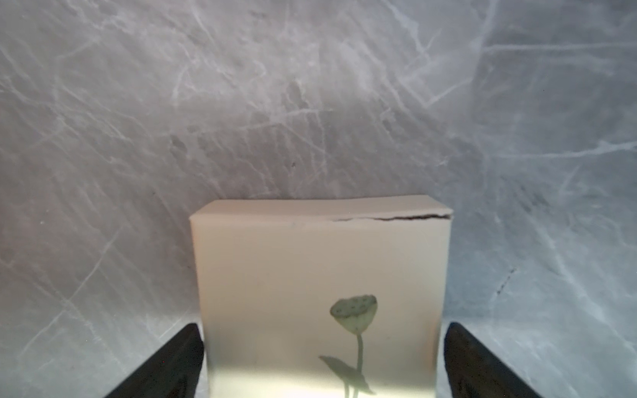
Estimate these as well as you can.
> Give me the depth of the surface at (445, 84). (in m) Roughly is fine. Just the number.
0.10
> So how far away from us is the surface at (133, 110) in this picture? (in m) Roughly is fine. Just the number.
0.10
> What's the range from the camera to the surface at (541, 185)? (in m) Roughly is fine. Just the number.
0.11
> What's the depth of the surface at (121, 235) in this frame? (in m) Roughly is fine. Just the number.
0.11
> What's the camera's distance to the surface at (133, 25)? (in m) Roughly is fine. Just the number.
0.10
